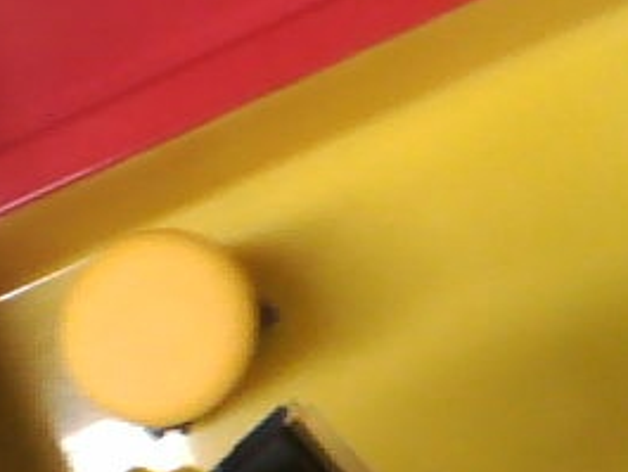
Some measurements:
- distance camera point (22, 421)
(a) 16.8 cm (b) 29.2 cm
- b
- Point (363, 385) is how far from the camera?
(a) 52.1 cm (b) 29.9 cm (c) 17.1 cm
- b
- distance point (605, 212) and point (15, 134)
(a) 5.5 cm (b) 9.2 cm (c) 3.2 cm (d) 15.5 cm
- d
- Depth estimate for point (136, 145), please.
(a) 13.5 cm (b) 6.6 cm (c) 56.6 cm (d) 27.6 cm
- d
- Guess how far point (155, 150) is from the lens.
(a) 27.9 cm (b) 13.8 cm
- a
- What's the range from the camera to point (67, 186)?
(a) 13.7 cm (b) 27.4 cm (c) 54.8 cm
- b
